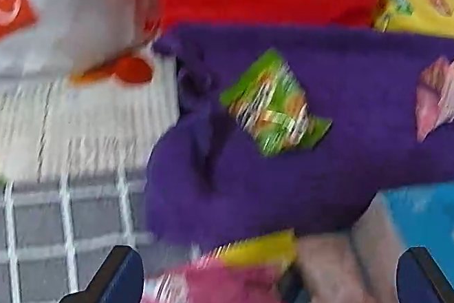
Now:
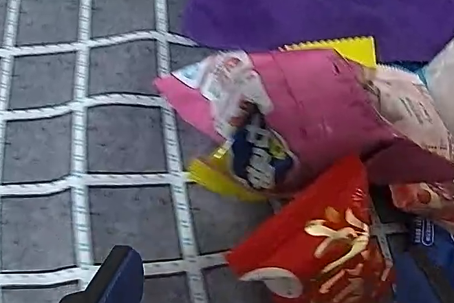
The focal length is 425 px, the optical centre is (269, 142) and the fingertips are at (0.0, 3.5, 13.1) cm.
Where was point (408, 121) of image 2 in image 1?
[324, 295]
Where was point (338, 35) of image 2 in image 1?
[266, 227]
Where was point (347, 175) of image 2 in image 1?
out of view
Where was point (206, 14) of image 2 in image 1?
[160, 219]
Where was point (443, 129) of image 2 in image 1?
[358, 291]
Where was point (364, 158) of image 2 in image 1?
out of view
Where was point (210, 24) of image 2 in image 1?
[165, 226]
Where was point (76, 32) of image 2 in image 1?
[61, 234]
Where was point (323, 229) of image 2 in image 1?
out of view
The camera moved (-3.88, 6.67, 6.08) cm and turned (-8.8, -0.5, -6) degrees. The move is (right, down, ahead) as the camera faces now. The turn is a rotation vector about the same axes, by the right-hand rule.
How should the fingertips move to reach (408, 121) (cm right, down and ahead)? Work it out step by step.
In image 1: (324, 295)
Lens distortion: too large to triangulate
Depth ≈ 19.9 cm
Right of the camera ≈ 6.8 cm
Down from the camera ≈ -1.0 cm
Offset = (right, down, depth) − fingertips = (6.8, -1.0, 19.9) − (0.0, 3.5, 13.1) = (6.8, -4.5, 6.8) cm
Between the fingers? no
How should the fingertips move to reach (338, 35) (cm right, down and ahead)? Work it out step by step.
In image 1: (266, 227)
Lens distortion: small
Corrected for the turn = (266, 227) rotated by (8.8, 0.5, 6) degrees = (264, 160)
Parallax in y = 160 − 35 = 125 px
Pixels from centre = 160 − 142 = 18 px
Depth = (focal length × move down − pixels from centre × move ahead) ÷ parallax = (425 × 6.67 − 18 × 6.08) ÷ 125 = (2834.75 − 109.44) ÷ 125 = 2725.31 ÷ 125 = 21.8 cm
Right of the camera ≈ 3.7 cm
Down from the camera ≈ -5.7 cm
Offset = (right, down, depth) − fingertips = (3.7, -5.7, 21.8) − (0.0, 3.5, 13.1) = (3.7, -9.2, 8.7) cm
Between the fingers? no
